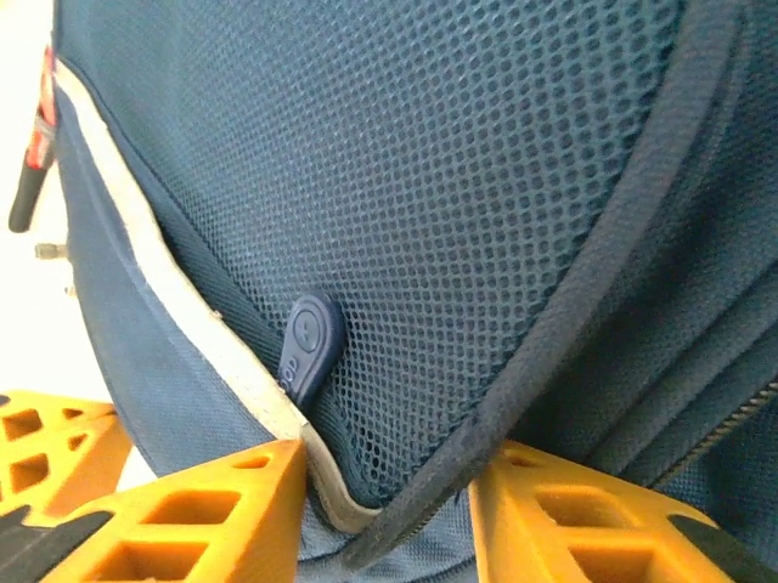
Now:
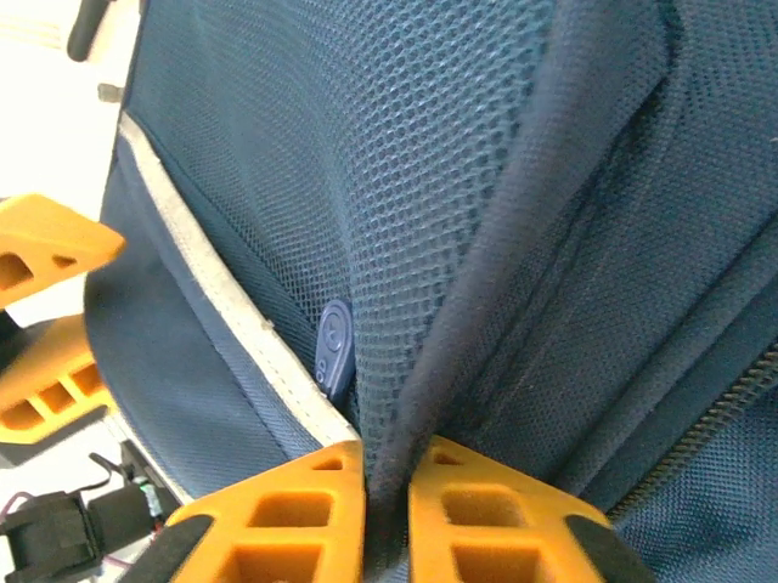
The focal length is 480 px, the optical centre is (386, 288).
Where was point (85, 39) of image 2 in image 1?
[25, 210]
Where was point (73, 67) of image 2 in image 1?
[16, 241]
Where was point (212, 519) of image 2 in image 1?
on the gripper
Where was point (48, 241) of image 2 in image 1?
out of view
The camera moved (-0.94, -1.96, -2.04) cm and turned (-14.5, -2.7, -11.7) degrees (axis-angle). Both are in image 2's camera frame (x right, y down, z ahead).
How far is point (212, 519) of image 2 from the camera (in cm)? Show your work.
In image 1: it moves with the camera, so can't triangulate
Estimated depth ≈ 6.3 cm
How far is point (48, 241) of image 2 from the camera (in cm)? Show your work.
In image 1: out of view, so can't triangulate
Estimated depth ≈ 14.5 cm
